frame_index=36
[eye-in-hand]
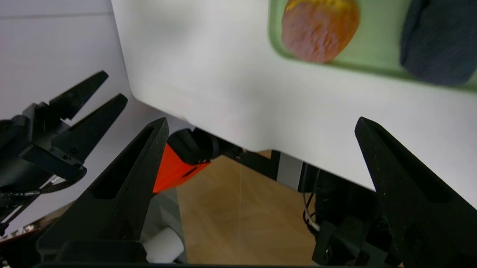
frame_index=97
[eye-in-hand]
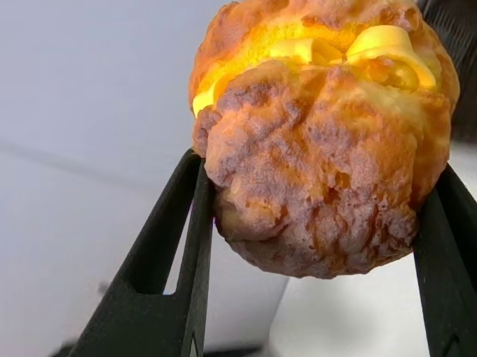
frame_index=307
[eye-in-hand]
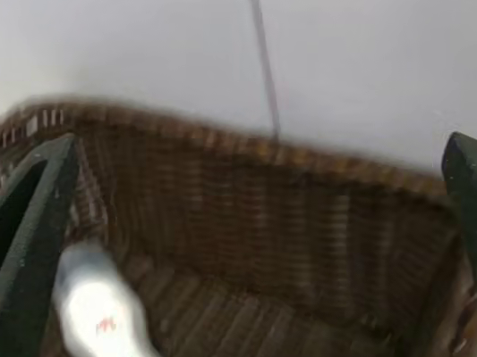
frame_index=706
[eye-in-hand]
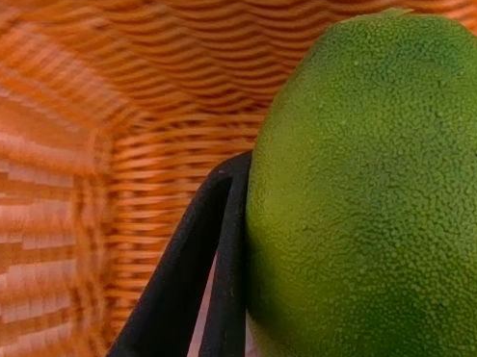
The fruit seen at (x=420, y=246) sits 9cm from the camera.
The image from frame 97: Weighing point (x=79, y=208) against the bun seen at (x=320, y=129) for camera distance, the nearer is the bun seen at (x=320, y=129).
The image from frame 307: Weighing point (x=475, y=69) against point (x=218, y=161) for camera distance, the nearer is point (x=475, y=69).
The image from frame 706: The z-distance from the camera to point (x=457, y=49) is 11cm.
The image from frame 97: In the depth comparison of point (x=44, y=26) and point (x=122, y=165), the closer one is point (x=44, y=26).
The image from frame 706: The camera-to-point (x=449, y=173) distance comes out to 9cm.
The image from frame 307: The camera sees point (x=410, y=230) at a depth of 26cm.
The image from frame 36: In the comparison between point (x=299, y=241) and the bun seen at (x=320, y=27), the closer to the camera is the bun seen at (x=320, y=27).
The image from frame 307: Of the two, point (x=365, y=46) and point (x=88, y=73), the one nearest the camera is point (x=365, y=46).
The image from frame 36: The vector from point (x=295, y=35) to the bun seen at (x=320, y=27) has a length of 2cm.
